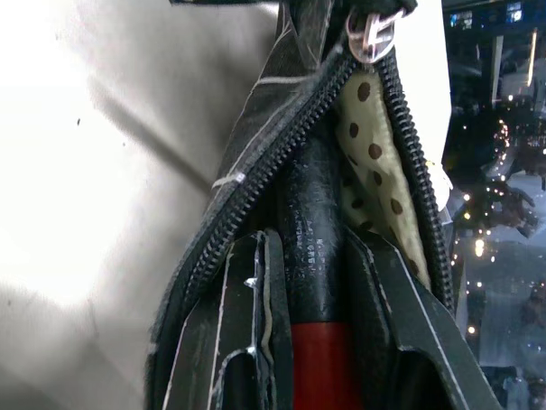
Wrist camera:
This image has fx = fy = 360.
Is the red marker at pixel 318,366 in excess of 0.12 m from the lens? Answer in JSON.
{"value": false}

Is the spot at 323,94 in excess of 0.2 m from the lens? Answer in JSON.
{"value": false}

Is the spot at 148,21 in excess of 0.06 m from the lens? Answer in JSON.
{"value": true}

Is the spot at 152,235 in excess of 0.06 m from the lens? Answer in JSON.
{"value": true}

